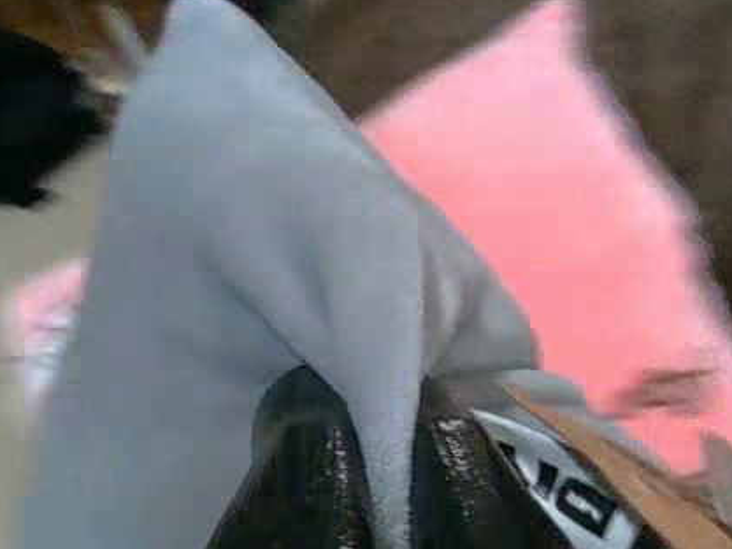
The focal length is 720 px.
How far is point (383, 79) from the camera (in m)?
0.432
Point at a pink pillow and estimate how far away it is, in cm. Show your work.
Position in the image: (513, 137)
Opposite edges: (463, 54), (713, 431)
Apparent size = √((713 - 463)² + (431 - 54)²) = 452 px
Physical size ≈ 23.7 cm
Depth = focal length · physical size / apparent size = 720 · 23.7 / 452 = 37.8 cm
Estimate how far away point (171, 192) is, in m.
0.121
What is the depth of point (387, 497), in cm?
6.9
